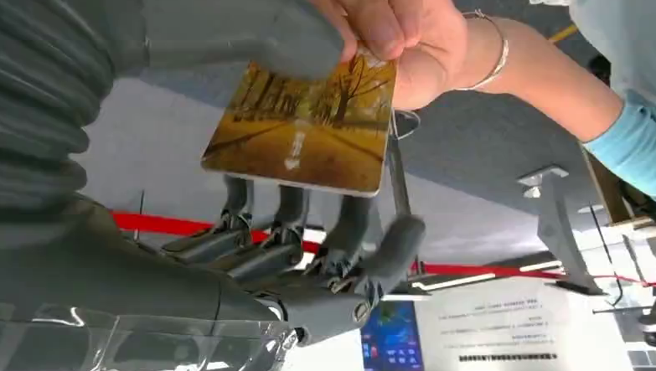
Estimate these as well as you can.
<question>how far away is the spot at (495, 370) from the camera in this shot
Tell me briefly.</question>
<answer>About 6.71 meters.</answer>
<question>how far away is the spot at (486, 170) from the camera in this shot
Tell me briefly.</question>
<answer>About 2.88 meters.</answer>
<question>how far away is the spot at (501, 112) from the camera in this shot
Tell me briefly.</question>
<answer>About 2.11 meters.</answer>
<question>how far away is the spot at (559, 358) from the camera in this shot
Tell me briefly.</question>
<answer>About 6.04 meters.</answer>
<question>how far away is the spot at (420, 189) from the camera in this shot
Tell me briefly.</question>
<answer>About 3.17 meters.</answer>
